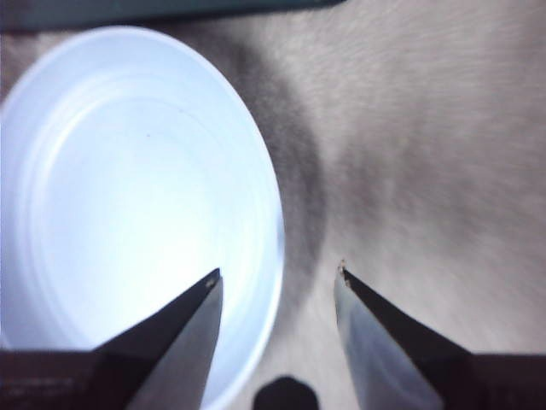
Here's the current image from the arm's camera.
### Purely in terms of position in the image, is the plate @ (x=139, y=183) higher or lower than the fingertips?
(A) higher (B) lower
(A)

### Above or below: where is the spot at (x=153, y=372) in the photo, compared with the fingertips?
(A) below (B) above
(A)

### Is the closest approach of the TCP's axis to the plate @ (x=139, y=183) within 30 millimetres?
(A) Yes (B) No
(B)

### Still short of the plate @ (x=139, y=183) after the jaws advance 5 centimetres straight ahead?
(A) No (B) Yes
(B)

